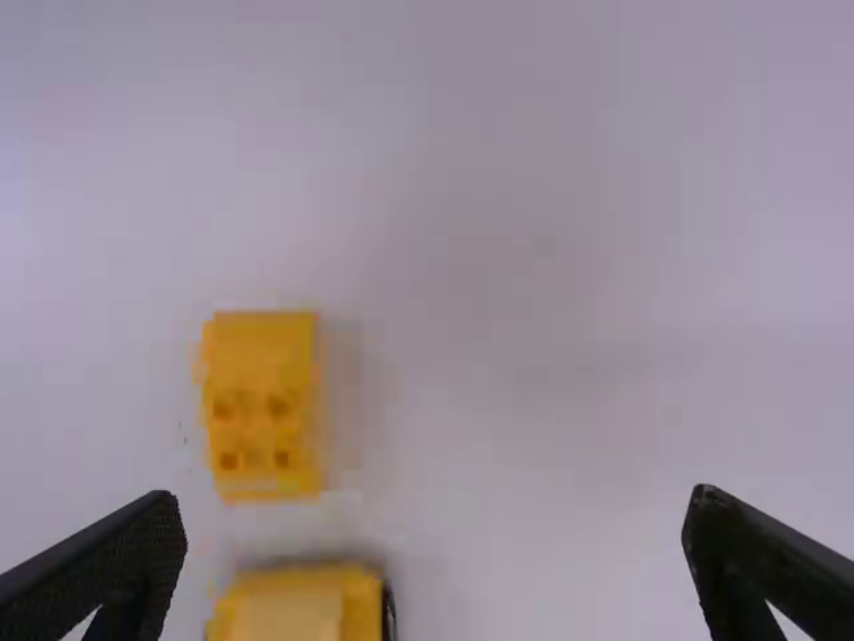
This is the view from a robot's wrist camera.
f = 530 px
gripper lateral delta to the yellow car near (330, 601) (cm) ... left: 3.1
forward end effector travel left to the yellow car near (330, 601) (cm) ... 3.5
Fingers up or down in cam image for the yellow car near (330, 601) ... down
